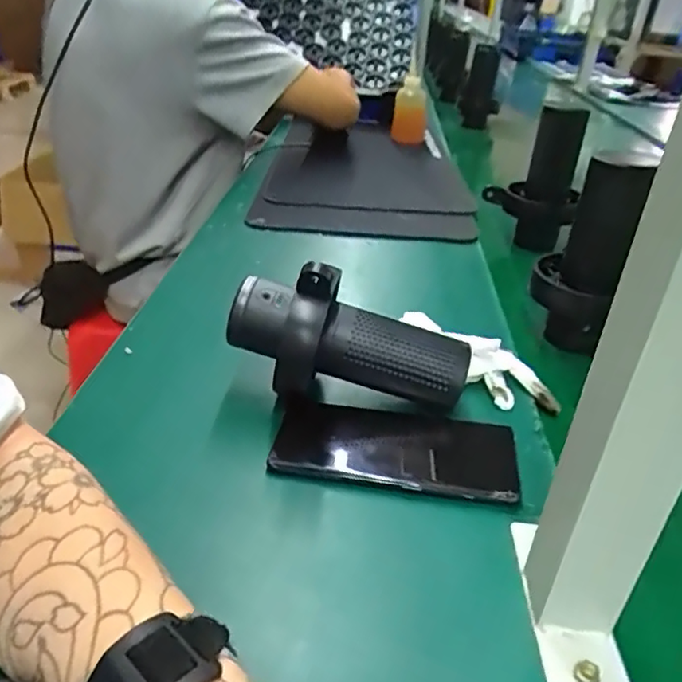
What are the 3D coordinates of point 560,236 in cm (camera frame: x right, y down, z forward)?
(26.0, -12.4, 71.4)

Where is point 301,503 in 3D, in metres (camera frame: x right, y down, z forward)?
(-0.025, 0.103, 0.381)

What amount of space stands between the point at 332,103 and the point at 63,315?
588mm

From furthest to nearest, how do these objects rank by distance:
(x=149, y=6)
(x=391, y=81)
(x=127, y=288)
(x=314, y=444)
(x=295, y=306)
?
(x=391, y=81)
(x=127, y=288)
(x=149, y=6)
(x=314, y=444)
(x=295, y=306)

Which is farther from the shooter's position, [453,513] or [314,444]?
[314,444]

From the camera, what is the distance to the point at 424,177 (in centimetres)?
91.7

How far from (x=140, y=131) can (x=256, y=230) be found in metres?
0.256

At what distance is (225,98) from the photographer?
0.838 m

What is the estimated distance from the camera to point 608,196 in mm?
500

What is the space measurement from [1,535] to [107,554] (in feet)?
0.156

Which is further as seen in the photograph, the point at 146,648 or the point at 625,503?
the point at 625,503

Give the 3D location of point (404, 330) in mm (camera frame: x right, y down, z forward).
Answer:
(46, -8, 436)

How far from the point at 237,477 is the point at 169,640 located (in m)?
0.166

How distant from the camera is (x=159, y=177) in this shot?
87.0cm

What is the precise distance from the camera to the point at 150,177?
0.865 meters

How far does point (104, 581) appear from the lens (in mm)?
252

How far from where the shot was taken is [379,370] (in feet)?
1.393

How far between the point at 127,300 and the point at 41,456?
74.0cm

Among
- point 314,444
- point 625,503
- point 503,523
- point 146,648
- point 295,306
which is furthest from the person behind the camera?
point 314,444

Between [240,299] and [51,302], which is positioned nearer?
[240,299]

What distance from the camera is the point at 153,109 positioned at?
81.1 cm

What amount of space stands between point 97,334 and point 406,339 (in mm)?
802

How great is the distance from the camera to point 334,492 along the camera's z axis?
37.8 centimetres
